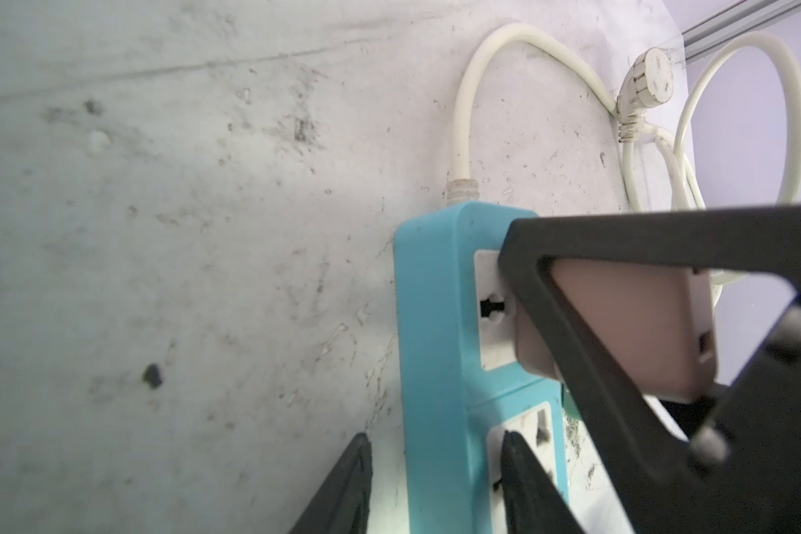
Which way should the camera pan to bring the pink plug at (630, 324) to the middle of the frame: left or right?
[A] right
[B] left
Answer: A
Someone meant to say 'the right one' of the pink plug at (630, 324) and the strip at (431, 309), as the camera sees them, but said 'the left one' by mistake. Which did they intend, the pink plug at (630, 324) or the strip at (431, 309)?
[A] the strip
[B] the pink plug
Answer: B
